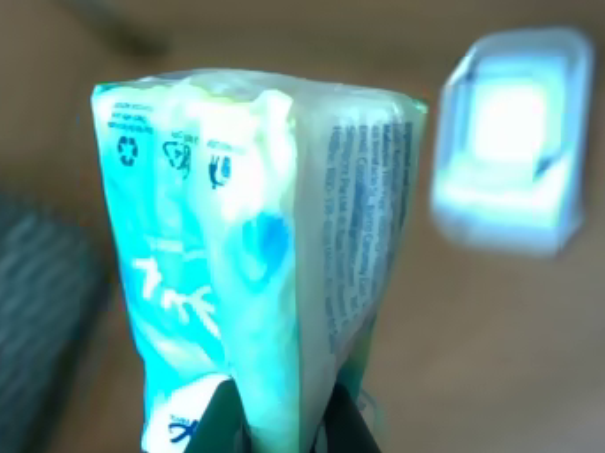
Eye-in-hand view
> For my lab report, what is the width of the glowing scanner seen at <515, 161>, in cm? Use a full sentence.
The true width of the glowing scanner seen at <515, 161> is 9.7 centimetres.
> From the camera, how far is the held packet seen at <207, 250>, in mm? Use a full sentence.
The held packet seen at <207, 250> sits 77 millimetres from the camera.
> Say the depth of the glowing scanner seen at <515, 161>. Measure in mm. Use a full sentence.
The range from the camera to the glowing scanner seen at <515, 161> is 388 millimetres.
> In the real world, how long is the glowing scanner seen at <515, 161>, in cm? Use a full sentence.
At its longest, the glowing scanner seen at <515, 161> measures roughly 16.1 centimetres.
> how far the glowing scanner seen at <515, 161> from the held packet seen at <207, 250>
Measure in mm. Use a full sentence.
From the glowing scanner seen at <515, 161> to the held packet seen at <207, 250> it is 351 millimetres.
